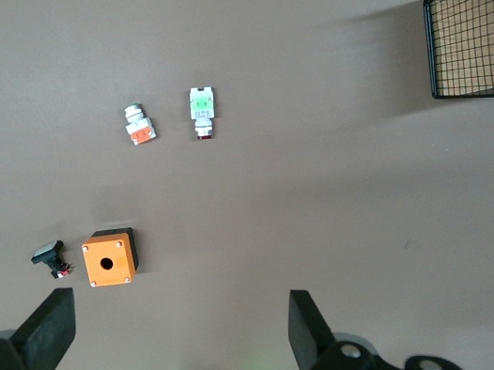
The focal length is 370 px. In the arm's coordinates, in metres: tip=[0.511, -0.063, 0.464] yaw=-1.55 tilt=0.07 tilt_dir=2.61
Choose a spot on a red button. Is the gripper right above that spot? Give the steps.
Red button: pixel (202, 112)
Spot straight below the gripper: (209, 168)
Offset right in the image ≈ -0.008 m
Offset up in the image ≈ 0.095 m
Image right, in the arm's axes = (cos(yaw), sin(yaw)) = (cos(-1.55), sin(-1.55)) = (0.021, -1.000)
Image up, in the arm's axes = (-sin(yaw), cos(yaw)) = (1.000, 0.021)
Move = offset right · image right + offset up · image up = -0.008 · (0.021, -1.000) + 0.095 · (1.000, 0.021) = (0.095, 0.010) m
Goal = tip + move = (0.511, -0.063) + (0.095, 0.010) = (0.606, -0.053) m
Distance to move = √(0.095² + 0.010²) = 0.096 m
Lined up (within 0.02 m)? 0.096 ≥ 0.02, so no
